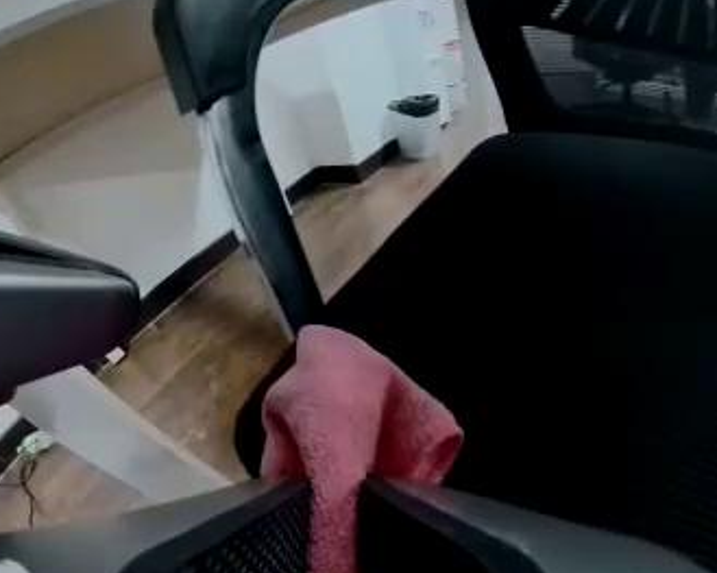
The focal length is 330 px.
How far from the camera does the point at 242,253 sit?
1.302 meters

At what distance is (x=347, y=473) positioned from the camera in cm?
9.6

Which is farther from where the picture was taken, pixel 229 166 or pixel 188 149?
pixel 188 149

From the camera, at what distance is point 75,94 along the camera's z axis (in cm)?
60.4

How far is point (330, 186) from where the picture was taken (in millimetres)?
1634

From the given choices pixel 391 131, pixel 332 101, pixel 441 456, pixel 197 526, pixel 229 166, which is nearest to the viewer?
pixel 197 526

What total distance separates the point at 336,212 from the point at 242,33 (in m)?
1.268

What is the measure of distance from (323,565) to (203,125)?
18.7cm

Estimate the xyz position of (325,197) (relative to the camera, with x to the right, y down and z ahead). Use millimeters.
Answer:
(-153, -427, 1537)

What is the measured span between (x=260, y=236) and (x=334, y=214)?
124.2cm

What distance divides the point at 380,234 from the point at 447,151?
824mm

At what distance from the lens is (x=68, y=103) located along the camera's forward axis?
2.071 ft

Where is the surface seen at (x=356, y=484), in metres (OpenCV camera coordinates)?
(0.000, 0.064, 0.095)

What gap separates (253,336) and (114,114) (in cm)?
87.6

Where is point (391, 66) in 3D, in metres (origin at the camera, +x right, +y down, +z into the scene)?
(0.177, -1.141, 1.544)

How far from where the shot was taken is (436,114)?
153.7cm

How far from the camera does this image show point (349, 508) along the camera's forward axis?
93mm

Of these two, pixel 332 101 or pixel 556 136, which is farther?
pixel 332 101

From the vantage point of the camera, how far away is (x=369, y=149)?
5.131 feet

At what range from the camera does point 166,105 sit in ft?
3.253

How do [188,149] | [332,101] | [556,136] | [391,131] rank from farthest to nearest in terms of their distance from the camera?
1. [391,131]
2. [332,101]
3. [188,149]
4. [556,136]

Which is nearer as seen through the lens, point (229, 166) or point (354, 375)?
point (354, 375)

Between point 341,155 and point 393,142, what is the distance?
353 millimetres
